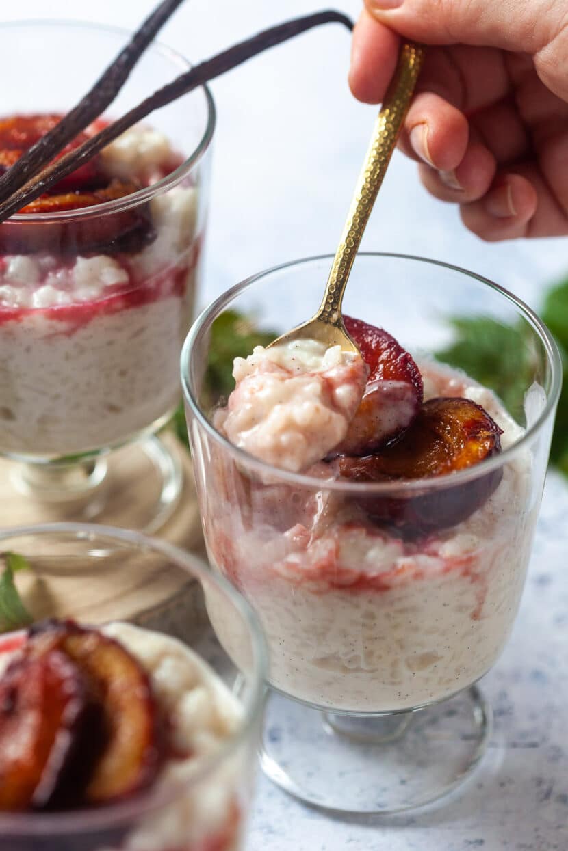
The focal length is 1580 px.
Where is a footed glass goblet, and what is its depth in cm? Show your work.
Position in the image: (382, 547)
Opposite edges: (360, 811), (403, 258)
Size in the image = √((403 - 360)² + (811 - 258)²) = 555 px
Physical size ≈ 13.0 cm
Distance = focal length × physical size / size in the image = 1580 × 13.0 / 555 = 37.0 cm
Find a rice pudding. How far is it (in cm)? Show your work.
Position in the image: (375, 569)
Opposite edges: (219, 569), (525, 562)
Size in the image = √((525 - 219)² + (569 - 562)²) = 306 px
Physical size ≈ 7.0 cm
Distance = focal length × physical size / size in the image = 1580 × 7.0 / 306 = 36.1 cm
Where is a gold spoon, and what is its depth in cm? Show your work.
Position in the image: (363, 205)
Opposite edges: (319, 340), (417, 44)
Size in the image = √((417 - 319)² + (340 - 44)²) = 312 px
Physical size ≈ 8.0 cm
Distance = focal length × physical size / size in the image = 1580 × 8.0 / 312 = 40.5 cm
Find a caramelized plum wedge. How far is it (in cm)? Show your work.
Position in the image: (119, 716)
Opposite edges: (98, 632), (135, 792)
Size in the image = √((135 - 98)² + (792 - 632)²) = 164 px
Physical size ≈ 3.1 cm
Distance = focal length × physical size / size in the image = 1580 × 3.1 / 164 = 29.9 cm
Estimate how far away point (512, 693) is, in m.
0.446
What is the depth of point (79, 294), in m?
0.424
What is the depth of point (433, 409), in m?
0.381
